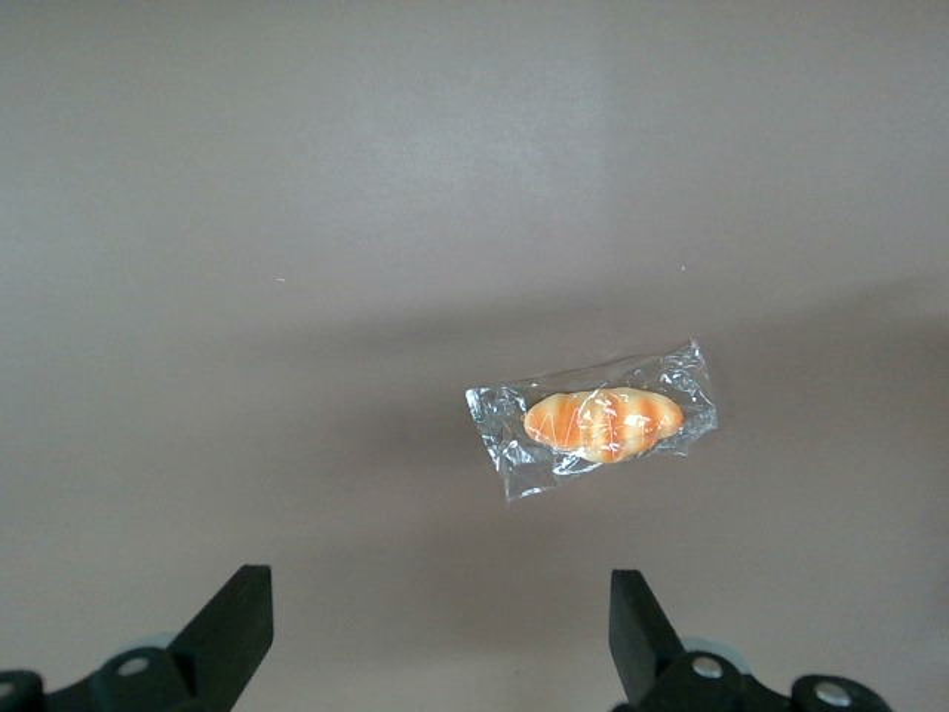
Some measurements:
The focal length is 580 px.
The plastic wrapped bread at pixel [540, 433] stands 1.5 inches high.
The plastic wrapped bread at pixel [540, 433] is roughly 3.3 inches across.
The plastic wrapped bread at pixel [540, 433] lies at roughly 19.1 inches from the camera.
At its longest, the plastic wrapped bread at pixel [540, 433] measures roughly 7.9 inches.
